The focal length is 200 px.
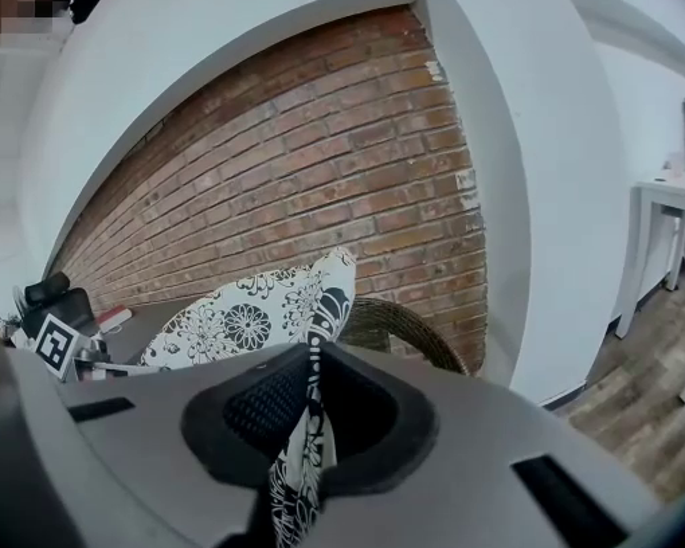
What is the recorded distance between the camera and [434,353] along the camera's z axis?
45.3cm

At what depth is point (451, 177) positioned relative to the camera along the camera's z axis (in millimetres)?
481

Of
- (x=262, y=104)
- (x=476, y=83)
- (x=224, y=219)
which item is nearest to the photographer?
(x=476, y=83)

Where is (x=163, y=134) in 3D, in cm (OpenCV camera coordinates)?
(-66.3, -50.0, 47.2)

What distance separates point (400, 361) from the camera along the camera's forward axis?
0.092 m

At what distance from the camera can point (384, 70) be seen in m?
0.376

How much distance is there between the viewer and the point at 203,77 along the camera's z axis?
0.330 metres

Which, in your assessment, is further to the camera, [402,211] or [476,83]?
[402,211]

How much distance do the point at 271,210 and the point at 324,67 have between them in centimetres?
44.3

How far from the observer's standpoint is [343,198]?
0.534 metres

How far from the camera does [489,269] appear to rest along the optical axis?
56.3 centimetres

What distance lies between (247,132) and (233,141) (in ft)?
0.195

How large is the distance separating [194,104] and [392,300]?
0.941m

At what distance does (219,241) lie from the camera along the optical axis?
627mm

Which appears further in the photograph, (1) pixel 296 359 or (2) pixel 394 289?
(2) pixel 394 289

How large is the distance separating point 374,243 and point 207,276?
634mm

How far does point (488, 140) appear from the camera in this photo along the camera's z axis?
354 mm

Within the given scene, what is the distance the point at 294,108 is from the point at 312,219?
0.326 meters

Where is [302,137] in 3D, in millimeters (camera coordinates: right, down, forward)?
(-103, -372, 471)

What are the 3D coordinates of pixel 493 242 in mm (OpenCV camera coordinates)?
(422, -75, 500)

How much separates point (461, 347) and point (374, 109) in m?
0.831

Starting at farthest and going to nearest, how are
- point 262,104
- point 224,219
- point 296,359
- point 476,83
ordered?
1. point 224,219
2. point 262,104
3. point 476,83
4. point 296,359
